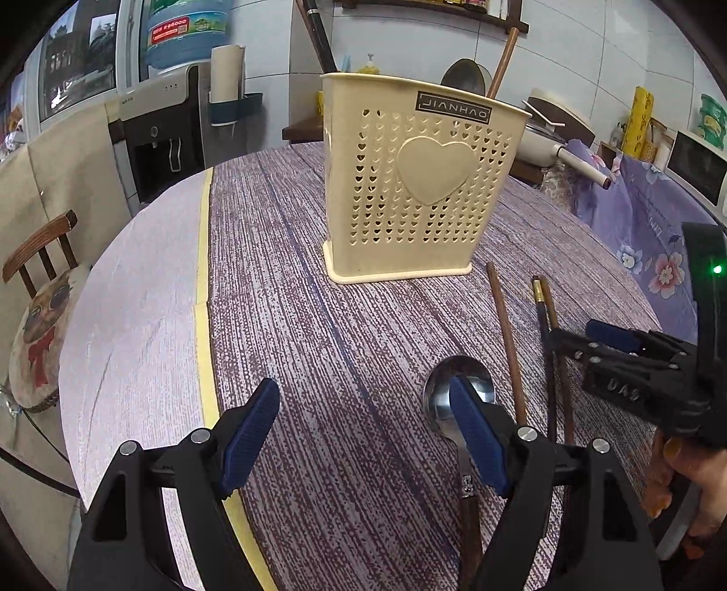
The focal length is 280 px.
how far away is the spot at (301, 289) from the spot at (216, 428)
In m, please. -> 0.146
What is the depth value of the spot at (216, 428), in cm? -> 7.5
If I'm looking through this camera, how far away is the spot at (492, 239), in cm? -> 29.6
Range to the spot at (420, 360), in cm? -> 17.7
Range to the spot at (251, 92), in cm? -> 64.7
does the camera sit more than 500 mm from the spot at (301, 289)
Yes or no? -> no
